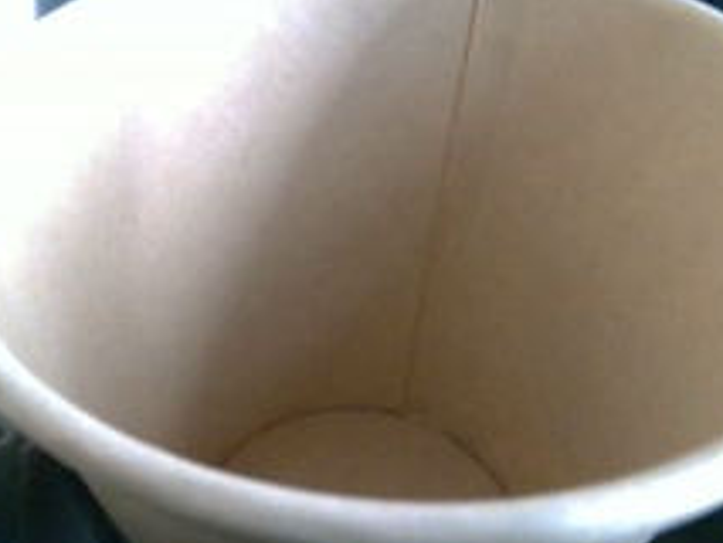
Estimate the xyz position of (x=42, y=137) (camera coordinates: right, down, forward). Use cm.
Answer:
(-3.4, -1.4, 7.7)

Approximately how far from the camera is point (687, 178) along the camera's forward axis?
0.09 meters

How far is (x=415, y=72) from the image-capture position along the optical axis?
106mm

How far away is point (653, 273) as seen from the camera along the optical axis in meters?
0.09

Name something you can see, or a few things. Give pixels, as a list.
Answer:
- cup [422, 310]

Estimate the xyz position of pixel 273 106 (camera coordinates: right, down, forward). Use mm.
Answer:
(-12, -23, 103)

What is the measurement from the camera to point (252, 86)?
3.85 inches

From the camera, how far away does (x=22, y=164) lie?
0.243ft

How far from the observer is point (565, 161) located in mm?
100

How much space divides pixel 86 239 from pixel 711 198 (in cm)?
7.1

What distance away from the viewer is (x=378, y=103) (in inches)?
4.31

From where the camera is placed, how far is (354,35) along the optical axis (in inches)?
3.92
